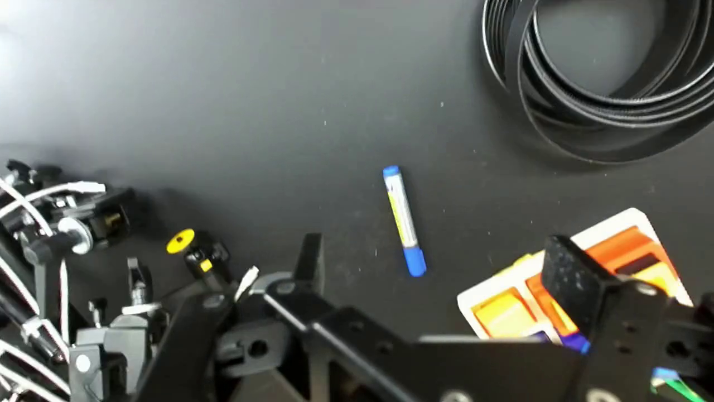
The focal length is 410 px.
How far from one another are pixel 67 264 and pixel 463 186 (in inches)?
19.37

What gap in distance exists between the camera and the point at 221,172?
1.496ft

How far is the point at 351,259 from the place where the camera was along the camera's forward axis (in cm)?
47.7

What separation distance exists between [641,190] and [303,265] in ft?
1.404

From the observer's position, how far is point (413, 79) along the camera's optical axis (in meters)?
0.407

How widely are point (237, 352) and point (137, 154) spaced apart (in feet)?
1.377

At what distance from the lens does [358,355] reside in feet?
0.271

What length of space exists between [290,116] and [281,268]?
18.1 centimetres

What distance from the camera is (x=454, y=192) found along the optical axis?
0.440 metres

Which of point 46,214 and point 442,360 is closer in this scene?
point 442,360

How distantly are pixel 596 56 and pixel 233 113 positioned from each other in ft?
1.191

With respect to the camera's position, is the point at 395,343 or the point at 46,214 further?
the point at 46,214

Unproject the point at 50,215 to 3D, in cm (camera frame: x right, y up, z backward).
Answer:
(-34.2, -1.4, -45.4)

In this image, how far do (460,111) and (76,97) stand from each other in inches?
16.13

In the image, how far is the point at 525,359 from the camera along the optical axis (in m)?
0.090

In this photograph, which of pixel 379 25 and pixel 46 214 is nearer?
pixel 379 25

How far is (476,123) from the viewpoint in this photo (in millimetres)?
414

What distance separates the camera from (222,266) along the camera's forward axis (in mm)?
487

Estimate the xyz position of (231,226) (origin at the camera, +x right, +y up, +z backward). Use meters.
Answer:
(-0.149, -0.028, -0.477)

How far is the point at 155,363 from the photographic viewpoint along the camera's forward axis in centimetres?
8.7

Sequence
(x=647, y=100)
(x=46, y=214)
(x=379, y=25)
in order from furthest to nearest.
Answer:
(x=46, y=214) → (x=379, y=25) → (x=647, y=100)

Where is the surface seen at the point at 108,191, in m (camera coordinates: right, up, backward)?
(-0.290, 0.013, -0.473)

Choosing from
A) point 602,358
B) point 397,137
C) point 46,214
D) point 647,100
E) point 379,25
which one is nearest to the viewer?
point 602,358
